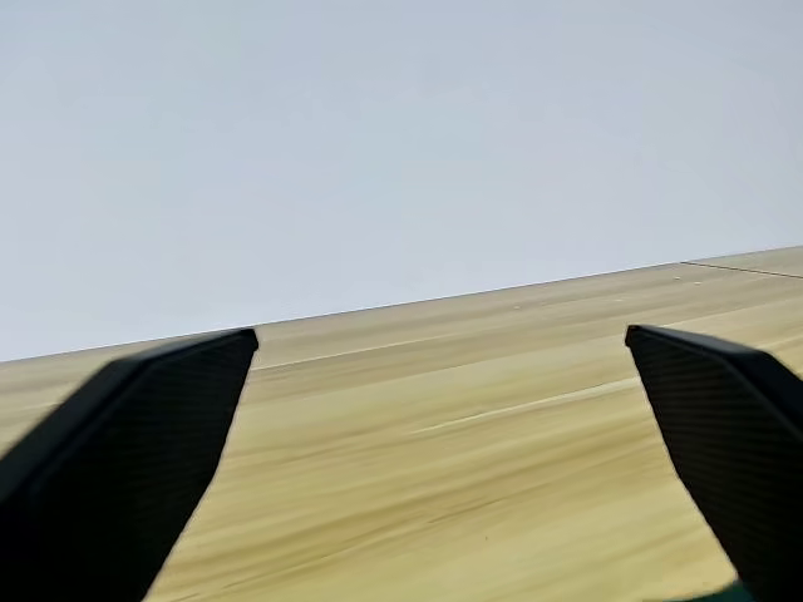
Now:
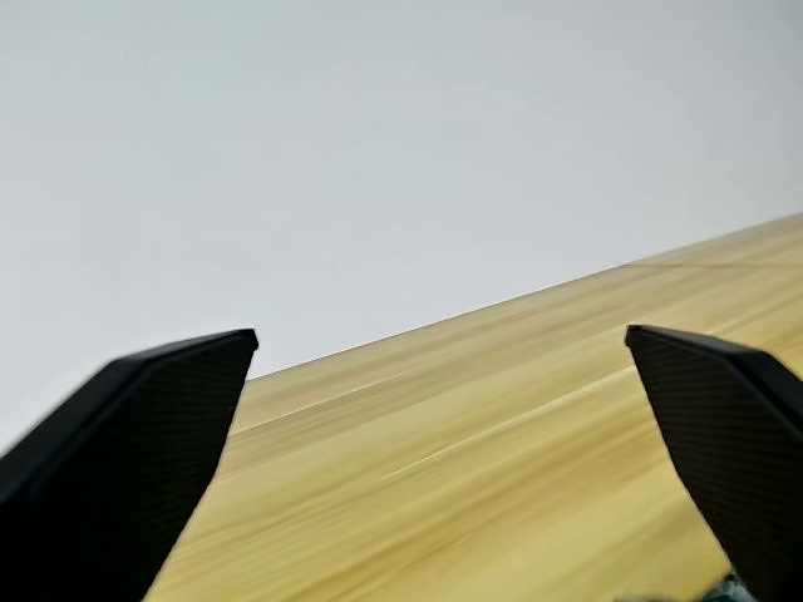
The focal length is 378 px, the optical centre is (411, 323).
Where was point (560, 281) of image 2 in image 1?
[615, 269]
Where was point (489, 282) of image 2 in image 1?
[541, 259]
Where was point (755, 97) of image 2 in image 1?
out of view
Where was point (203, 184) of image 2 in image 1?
[270, 116]
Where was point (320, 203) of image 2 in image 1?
[382, 151]
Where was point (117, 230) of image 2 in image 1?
[183, 151]
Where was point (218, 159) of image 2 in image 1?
[288, 91]
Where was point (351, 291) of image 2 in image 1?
[400, 247]
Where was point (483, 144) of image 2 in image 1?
[562, 109]
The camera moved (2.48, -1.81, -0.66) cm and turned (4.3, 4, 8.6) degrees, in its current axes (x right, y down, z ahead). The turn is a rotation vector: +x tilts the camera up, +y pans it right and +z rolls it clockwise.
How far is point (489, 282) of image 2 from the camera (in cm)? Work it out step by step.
In image 1: (541, 259)
Lens distortion: small
Corrected for the turn = (541, 259) rotated by (-4.3, -4, -8.6) degrees = (502, 273)
Disparity in x = 502 - 489 = 13 px
Pixels from centre = 502 - 411 = 91 px
Depth = (focal length * move right - pixels from centre * move ahead) / disparity = (378 * 2.48 - 91 * (-0.66)) / 13 = (937.44 - (-60.06)) / 13 = 997.5 / 13 = 76.7 cm
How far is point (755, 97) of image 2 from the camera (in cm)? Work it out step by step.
In image 1: out of view, so can't triangulate
Depth by eye ≈ 91.3 cm
